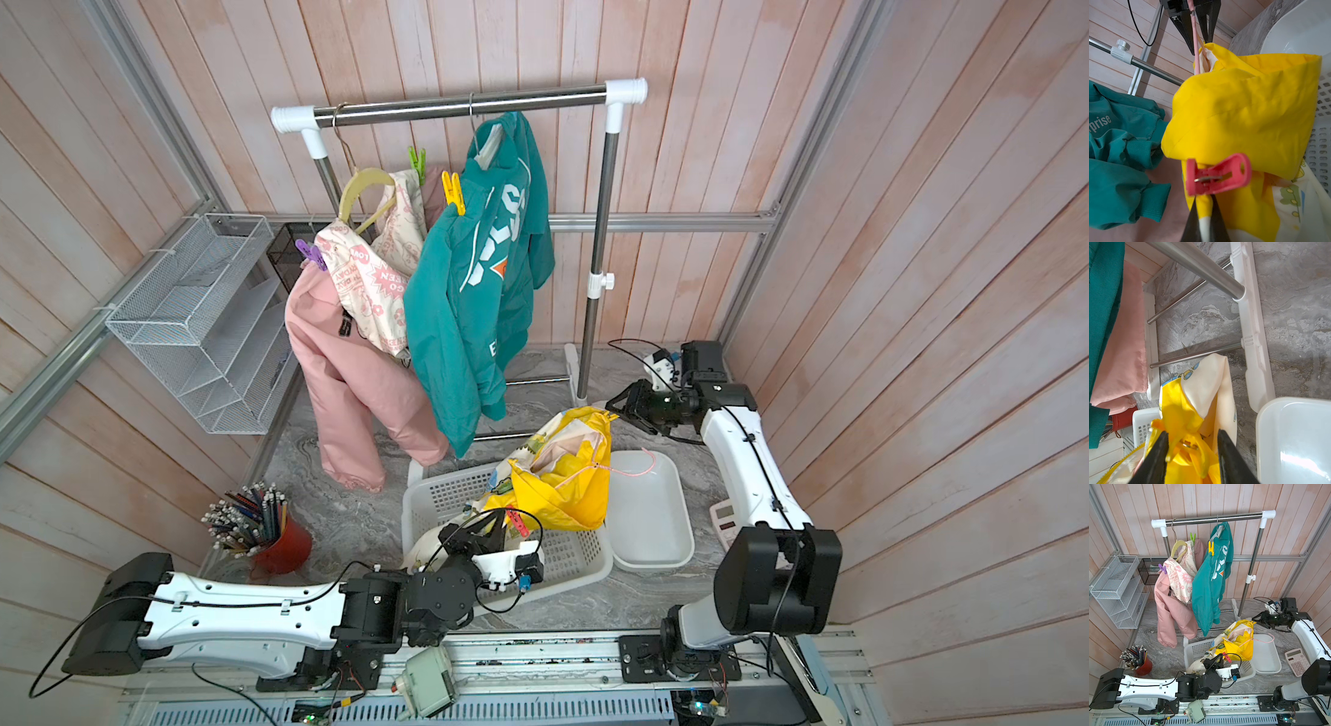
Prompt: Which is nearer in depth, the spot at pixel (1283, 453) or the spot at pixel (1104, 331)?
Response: spot at pixel (1104, 331)

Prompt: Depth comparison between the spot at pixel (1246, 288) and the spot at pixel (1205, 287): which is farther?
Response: spot at pixel (1205, 287)

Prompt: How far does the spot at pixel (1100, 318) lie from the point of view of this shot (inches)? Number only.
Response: 8.1

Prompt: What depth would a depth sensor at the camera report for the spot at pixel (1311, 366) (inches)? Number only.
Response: 9.2

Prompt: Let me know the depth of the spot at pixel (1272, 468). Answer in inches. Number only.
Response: 9.7

